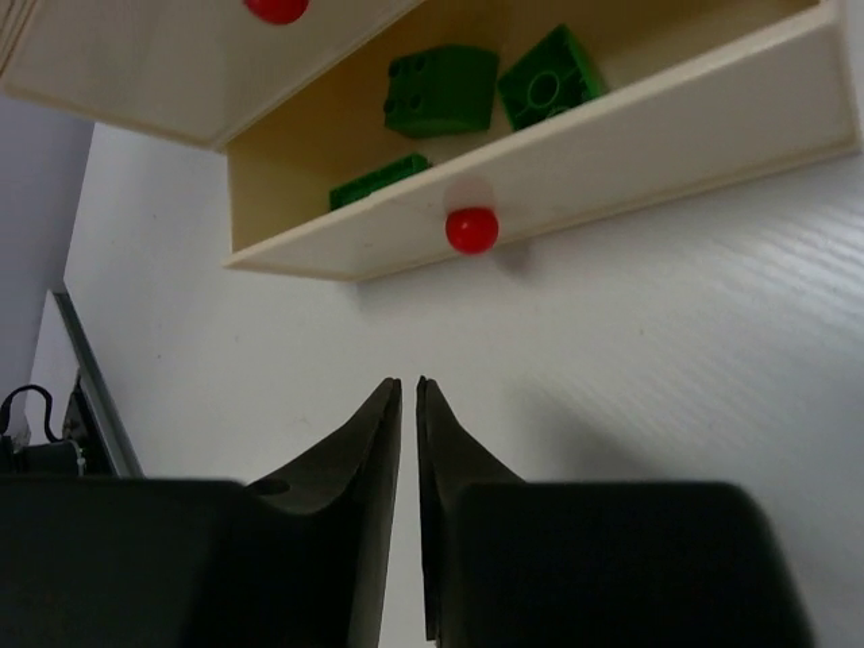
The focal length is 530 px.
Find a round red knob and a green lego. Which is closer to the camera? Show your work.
Round red knob: pixel (473, 226), depth ~ 18.6 cm
Green lego: pixel (442, 87), depth ~ 22.4 cm
Comparison: 18.6 < 22.4
Closer to the camera: round red knob
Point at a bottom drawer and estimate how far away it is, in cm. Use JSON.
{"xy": [731, 91], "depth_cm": 11.0}
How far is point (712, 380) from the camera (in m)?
0.173
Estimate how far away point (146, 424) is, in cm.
50.0
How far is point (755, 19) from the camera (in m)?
0.165
